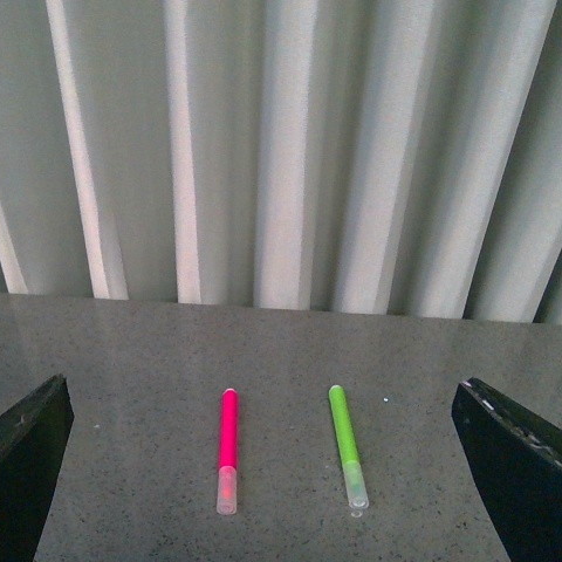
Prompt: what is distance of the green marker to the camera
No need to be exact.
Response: ~18in

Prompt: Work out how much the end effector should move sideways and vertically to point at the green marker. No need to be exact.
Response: Right: 4in and down: 10in

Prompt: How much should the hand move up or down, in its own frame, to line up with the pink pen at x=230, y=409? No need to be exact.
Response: Down: 10in

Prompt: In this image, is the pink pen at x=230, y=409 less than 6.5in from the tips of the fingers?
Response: No

